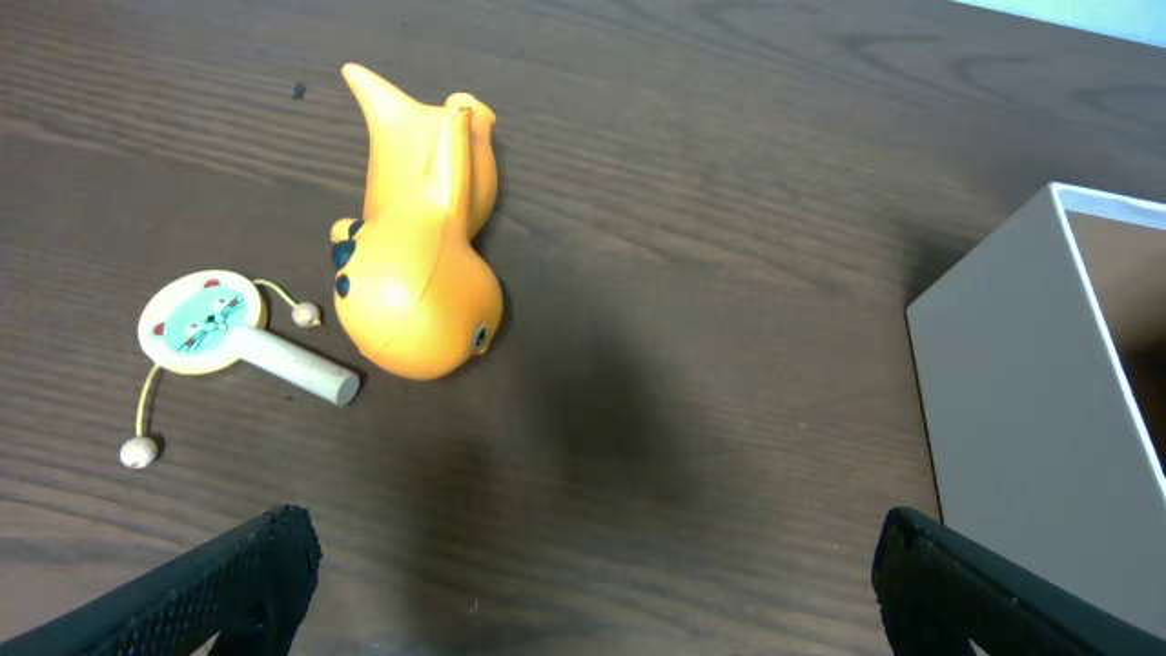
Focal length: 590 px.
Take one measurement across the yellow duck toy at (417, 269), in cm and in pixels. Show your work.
Real span ≈ 12.2 cm
Edge pixels: (417, 101), (417, 378)
Span in the image = 378 - 101 = 277 px
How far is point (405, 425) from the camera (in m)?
0.257
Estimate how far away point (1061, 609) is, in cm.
6.1
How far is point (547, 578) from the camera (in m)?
0.236
